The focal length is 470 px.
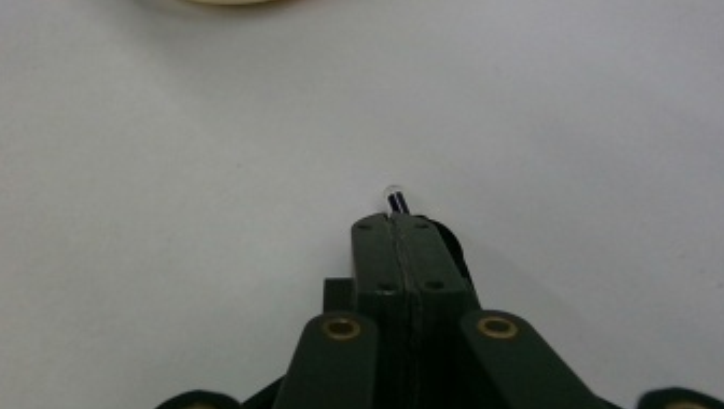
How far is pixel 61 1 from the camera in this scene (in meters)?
0.168

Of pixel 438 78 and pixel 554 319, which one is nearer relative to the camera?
pixel 554 319

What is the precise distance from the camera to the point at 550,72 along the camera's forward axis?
0.151 metres

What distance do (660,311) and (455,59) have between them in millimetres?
93

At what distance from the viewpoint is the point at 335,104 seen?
144 millimetres

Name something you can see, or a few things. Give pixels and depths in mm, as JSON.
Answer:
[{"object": "thin dark rod", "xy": [393, 194], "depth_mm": 129}]

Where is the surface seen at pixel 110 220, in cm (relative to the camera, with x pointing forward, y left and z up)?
(12.4, 6.8, -0.4)

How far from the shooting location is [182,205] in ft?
0.416

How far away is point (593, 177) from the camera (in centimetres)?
13.2

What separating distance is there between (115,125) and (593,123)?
143 millimetres

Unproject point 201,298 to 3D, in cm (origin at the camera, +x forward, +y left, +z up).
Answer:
(11.4, 4.0, -2.3)

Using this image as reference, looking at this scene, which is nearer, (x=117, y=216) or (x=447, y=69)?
(x=117, y=216)

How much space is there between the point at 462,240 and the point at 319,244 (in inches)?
1.46

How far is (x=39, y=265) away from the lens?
11.8 centimetres

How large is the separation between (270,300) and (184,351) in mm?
23

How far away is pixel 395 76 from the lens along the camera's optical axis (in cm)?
15.0

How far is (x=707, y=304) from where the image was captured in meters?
0.115

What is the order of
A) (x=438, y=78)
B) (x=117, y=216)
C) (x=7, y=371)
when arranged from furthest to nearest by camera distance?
1. (x=438, y=78)
2. (x=117, y=216)
3. (x=7, y=371)
